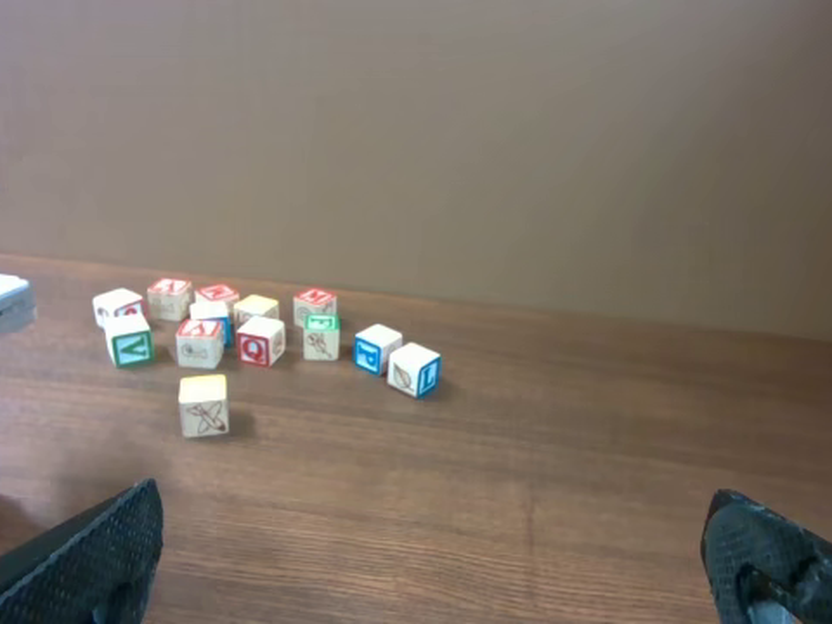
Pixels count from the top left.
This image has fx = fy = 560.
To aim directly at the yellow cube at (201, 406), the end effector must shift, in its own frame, down.
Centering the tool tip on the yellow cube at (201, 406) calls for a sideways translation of 157 mm left.
